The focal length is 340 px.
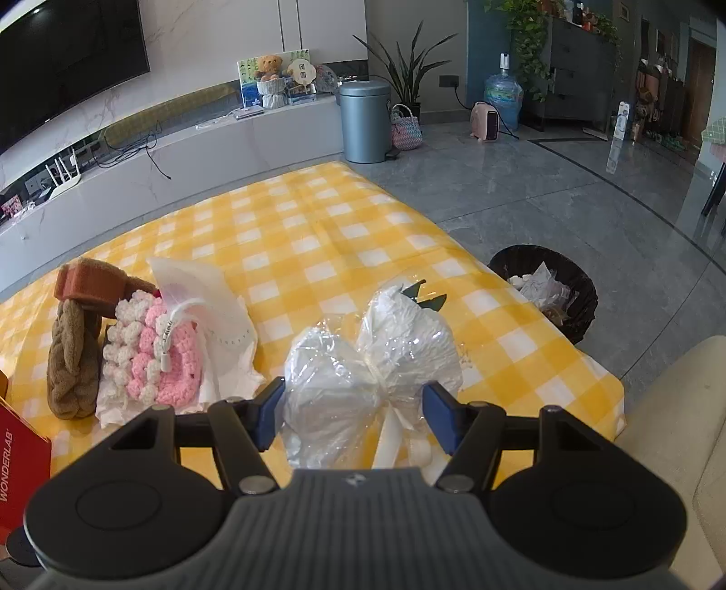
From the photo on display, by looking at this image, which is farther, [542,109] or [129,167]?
[542,109]

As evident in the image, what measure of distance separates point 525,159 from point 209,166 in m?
1.655

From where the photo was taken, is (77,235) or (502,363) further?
(77,235)

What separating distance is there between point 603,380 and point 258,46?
1.904 metres

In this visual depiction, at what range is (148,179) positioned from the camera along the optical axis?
1299mm

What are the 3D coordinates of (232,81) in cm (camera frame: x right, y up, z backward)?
(-65.3, 116.1, -139.2)

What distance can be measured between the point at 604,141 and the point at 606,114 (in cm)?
59.2

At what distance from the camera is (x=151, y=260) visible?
29.1 centimetres

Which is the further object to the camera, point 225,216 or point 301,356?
point 225,216

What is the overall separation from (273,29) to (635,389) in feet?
6.848

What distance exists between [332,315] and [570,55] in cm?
286.4

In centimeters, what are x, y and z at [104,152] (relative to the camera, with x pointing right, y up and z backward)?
(-132.7, 80.2, -126.7)

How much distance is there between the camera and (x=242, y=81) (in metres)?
1.396

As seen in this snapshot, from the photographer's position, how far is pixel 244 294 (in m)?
0.337

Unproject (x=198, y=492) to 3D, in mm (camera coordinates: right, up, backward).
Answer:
(-31, -36, -54)

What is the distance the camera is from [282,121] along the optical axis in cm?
143.5

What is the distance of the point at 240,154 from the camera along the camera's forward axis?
1.447 meters

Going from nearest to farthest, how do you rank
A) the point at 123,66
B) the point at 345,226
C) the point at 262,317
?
the point at 262,317 < the point at 345,226 < the point at 123,66

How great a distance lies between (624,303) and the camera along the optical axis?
2.743 feet

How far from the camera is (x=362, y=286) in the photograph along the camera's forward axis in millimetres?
335

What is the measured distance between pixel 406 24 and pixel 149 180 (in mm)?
1702

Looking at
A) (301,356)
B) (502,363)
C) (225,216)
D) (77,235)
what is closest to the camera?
(301,356)

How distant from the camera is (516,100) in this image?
185.8cm
